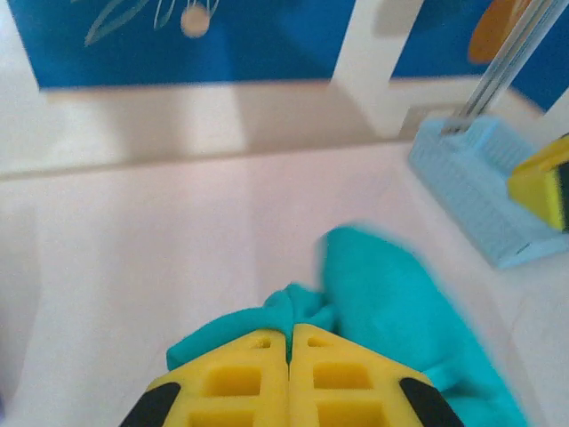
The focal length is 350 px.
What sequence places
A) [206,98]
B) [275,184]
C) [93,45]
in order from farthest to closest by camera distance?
[275,184], [206,98], [93,45]

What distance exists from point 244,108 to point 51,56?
26.0cm

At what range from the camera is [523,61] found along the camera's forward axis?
686mm

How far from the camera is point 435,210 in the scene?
61.3cm

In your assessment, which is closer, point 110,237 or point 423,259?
point 110,237

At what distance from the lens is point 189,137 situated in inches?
21.97

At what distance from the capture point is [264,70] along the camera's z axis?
1.710ft

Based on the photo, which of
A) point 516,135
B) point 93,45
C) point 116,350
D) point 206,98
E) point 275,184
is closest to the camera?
point 116,350

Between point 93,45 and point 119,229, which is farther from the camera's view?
point 119,229

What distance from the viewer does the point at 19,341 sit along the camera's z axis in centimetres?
35.5

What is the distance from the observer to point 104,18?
39.3 centimetres

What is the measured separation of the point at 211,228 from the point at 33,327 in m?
0.23

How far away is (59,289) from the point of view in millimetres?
396

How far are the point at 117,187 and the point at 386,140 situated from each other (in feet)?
1.78

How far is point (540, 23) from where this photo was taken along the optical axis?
2.098 ft

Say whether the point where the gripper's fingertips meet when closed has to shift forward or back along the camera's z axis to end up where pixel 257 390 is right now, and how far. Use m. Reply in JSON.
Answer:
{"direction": "back", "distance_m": 0.023}

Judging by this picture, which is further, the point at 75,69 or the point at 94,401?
the point at 75,69

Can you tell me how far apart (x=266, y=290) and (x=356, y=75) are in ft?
1.29

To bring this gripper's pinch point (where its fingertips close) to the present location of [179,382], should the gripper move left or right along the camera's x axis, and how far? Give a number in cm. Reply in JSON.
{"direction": "left", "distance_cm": 2.1}

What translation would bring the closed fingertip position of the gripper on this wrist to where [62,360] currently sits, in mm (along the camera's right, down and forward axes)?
(-227, 115, 257)

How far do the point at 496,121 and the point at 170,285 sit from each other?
2.272ft

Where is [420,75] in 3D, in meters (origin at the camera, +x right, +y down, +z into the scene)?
(0.254, -0.259, 0.653)

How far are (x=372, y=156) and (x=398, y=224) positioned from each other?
17.2 cm

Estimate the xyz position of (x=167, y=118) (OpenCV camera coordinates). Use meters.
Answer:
(-0.174, -0.140, 0.518)

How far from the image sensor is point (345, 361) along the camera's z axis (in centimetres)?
7.2

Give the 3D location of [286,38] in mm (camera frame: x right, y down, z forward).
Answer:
(2, -249, 496)

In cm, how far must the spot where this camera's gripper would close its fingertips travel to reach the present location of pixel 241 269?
37.5
